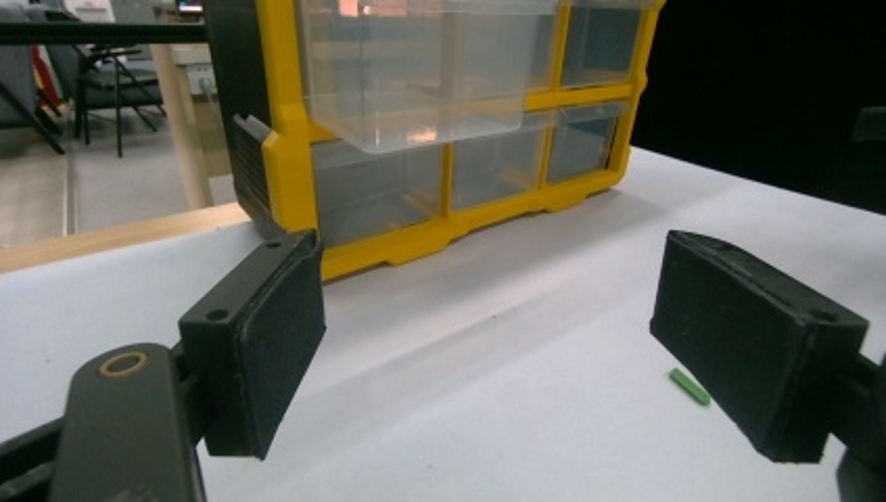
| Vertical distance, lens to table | 194 mm |
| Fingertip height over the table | 133 mm |
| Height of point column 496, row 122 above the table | 125 mm |
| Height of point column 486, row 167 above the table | 58 mm |
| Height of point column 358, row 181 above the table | 72 mm |
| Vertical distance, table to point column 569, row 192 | 18 mm |
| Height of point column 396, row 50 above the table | 167 mm |
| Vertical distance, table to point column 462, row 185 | 48 mm |
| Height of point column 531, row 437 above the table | 0 mm |
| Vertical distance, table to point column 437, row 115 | 133 mm |
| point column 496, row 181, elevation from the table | 42 mm |
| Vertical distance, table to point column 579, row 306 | 0 mm |
